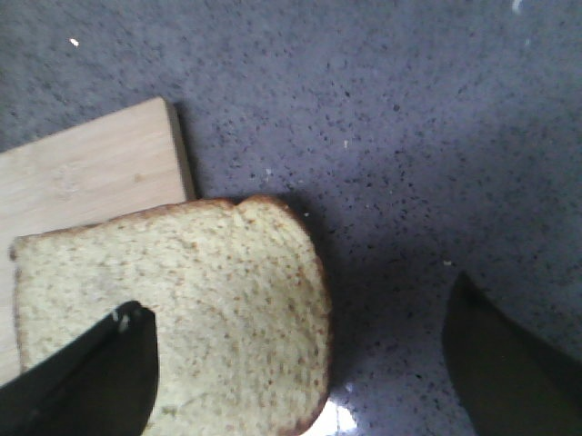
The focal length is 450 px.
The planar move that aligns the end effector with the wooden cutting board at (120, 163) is 9.4 cm left and 0.8 cm up.
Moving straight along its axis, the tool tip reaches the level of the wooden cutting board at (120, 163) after 13.5 cm.
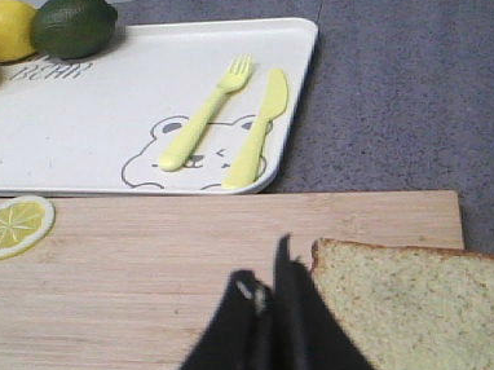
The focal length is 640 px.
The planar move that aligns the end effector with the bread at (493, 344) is 10.2 cm right and 11.7 cm down.
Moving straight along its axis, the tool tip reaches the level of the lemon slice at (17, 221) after 29.3 cm.
